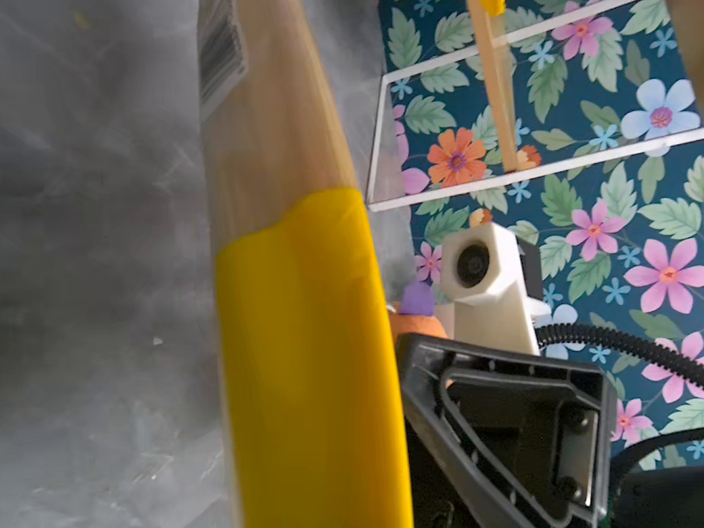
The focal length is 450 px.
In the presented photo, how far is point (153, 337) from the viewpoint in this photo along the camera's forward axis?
236 mm

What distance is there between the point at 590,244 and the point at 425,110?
30.4 cm

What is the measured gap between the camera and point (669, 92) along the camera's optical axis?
1.819ft

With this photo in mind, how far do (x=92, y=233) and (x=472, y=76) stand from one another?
57.9cm

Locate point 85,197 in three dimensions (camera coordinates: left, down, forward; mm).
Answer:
(115, -25, 220)

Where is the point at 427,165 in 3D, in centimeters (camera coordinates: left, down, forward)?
(-11.7, -13.7, 70.2)

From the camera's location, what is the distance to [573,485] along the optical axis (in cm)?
11.9

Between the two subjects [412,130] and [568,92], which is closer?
[568,92]

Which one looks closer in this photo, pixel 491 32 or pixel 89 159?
pixel 89 159

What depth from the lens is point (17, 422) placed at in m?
0.178

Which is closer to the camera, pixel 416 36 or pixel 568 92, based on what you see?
pixel 568 92

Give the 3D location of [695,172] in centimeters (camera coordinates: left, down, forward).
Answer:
(-44.2, -11.0, 54.6)

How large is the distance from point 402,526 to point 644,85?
2.175ft

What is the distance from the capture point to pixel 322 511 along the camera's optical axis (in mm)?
86

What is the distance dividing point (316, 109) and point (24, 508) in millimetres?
172

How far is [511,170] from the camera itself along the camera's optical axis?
0.435 m

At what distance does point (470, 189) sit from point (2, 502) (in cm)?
40.6

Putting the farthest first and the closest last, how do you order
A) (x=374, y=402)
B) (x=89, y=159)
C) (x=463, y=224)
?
(x=463, y=224) → (x=89, y=159) → (x=374, y=402)

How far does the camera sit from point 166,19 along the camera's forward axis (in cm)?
28.5

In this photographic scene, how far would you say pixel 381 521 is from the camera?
0.082 m

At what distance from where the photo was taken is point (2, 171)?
0.632 feet

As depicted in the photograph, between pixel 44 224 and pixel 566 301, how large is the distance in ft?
2.005

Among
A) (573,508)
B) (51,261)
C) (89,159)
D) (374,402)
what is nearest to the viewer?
(374,402)
